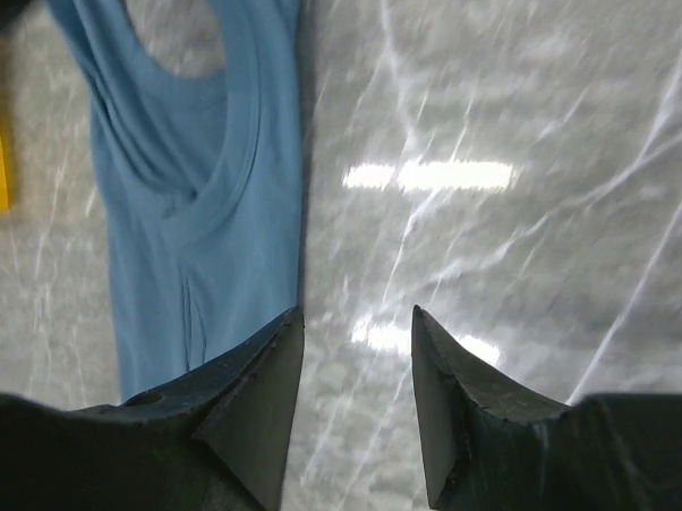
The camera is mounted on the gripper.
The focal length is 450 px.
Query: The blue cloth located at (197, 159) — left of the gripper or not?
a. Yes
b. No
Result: a. Yes
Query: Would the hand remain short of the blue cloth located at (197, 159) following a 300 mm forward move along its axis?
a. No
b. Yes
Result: a. No
